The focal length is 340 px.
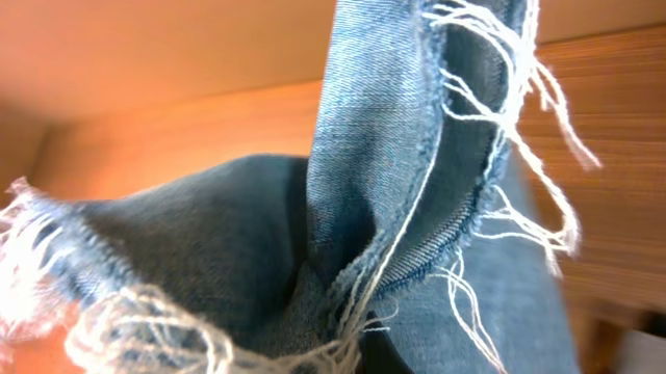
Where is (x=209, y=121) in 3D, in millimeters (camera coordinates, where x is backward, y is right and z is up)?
(-588, -209, 114)

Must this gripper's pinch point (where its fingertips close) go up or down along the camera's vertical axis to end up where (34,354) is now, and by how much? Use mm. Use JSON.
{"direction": "down", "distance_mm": 259}

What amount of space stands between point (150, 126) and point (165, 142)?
7.2cm

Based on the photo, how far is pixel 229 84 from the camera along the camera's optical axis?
562 mm

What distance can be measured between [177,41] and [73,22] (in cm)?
14.0

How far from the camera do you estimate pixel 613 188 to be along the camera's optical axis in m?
0.313

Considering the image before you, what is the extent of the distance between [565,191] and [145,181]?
640 millimetres

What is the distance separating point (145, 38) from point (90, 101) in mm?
350

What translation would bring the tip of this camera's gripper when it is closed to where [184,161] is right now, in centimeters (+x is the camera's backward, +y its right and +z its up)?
(-49.2, -25.2, 7.7)

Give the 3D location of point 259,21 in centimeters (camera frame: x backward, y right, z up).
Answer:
(-40.4, -8.4, 19.8)

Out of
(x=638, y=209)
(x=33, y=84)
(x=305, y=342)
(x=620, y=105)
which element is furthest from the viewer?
(x=33, y=84)

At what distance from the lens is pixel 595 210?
1.030 ft

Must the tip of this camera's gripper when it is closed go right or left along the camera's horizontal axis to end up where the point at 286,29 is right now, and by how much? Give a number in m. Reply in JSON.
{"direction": "left", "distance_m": 0.052}

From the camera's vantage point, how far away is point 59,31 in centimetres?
48.0

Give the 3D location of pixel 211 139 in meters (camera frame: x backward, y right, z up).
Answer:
(-0.572, -0.200, 0.079)

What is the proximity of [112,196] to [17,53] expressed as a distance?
0.911 feet

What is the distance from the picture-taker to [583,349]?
289 millimetres

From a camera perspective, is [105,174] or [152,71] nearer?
[152,71]

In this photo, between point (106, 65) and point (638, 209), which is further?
point (106, 65)

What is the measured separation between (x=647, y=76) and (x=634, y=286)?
204 mm

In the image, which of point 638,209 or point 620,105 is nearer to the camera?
point 638,209

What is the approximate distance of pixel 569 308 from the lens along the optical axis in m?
0.301

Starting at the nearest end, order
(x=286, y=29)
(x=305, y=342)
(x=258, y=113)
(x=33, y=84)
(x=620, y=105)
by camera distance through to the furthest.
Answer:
(x=305, y=342) → (x=620, y=105) → (x=286, y=29) → (x=258, y=113) → (x=33, y=84)

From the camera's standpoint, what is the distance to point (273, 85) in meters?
0.545

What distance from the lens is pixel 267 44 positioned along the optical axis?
0.446 m

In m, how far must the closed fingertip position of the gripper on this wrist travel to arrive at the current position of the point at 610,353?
0.319

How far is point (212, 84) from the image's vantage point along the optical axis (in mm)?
570
